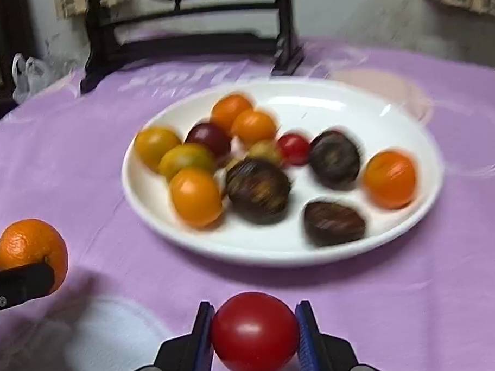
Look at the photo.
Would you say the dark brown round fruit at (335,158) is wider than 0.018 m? yep
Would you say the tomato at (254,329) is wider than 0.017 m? yep
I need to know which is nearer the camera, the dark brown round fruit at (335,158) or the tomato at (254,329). The closer one is the tomato.
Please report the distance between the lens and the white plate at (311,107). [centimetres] The white plate at (311,107) sits about 33 cm away.
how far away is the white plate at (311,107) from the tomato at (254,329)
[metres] Around 0.29 m, point to point.
